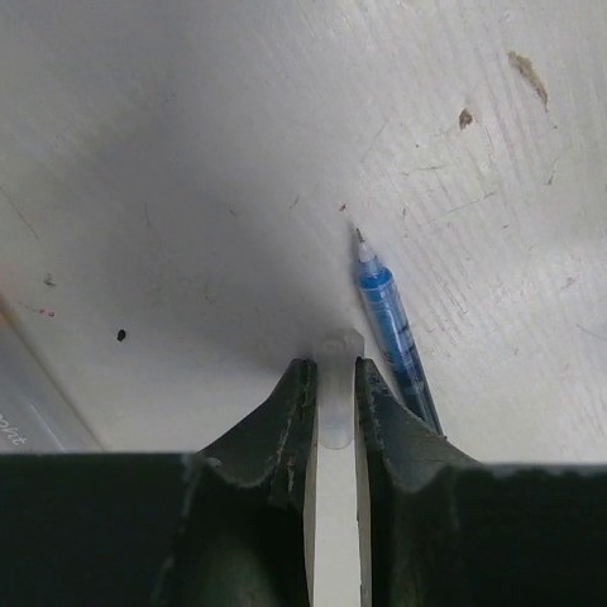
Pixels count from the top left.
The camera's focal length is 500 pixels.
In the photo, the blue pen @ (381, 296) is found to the right of the gripper.
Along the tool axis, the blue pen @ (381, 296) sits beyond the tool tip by 0.006 m.
